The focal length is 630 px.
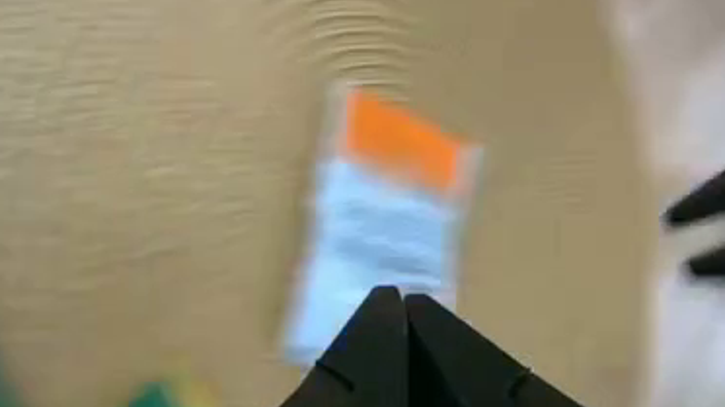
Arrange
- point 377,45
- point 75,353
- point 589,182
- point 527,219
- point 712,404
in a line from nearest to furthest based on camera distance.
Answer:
point 75,353 < point 377,45 < point 527,219 < point 589,182 < point 712,404

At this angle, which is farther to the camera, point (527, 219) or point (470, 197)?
point (527, 219)

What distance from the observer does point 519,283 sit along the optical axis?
248mm

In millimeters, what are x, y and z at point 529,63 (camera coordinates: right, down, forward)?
(68, -57, 259)

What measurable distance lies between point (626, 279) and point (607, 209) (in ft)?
0.13

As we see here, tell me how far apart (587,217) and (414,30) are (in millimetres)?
130

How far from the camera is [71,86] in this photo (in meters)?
0.14

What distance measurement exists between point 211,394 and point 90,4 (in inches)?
3.75

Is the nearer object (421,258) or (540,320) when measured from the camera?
(421,258)

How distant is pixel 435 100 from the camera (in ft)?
0.71

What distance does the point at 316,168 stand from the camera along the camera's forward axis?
180mm

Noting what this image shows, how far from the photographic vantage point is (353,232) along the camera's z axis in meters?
0.19

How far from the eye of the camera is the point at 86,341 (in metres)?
0.14

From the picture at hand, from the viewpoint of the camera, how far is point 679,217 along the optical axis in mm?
150

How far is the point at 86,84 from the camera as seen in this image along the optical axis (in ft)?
0.45

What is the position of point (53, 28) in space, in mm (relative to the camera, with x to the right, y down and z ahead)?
(-66, -37, 133)

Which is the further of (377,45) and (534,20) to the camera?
(534,20)

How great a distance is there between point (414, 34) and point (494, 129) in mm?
52

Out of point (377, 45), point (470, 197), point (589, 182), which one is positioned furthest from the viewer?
point (589, 182)

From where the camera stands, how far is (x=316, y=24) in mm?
182

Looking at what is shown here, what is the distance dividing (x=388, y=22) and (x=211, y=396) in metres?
0.12

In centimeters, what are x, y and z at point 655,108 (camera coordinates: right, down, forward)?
(16.0, -5.2, 34.6)

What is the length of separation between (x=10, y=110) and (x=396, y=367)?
0.323ft
